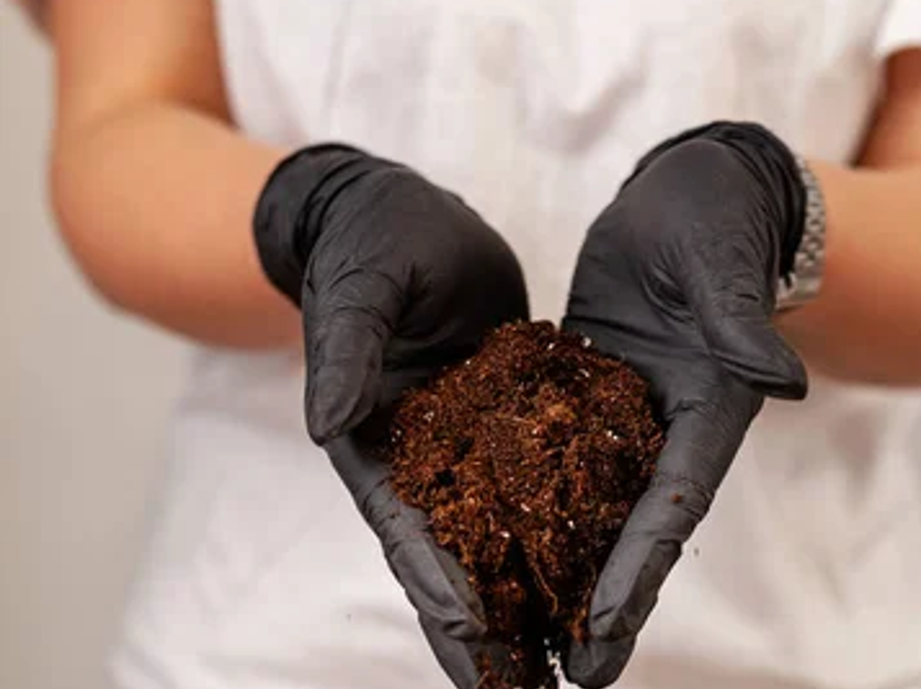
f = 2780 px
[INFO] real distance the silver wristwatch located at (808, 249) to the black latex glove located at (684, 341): 118 millimeters
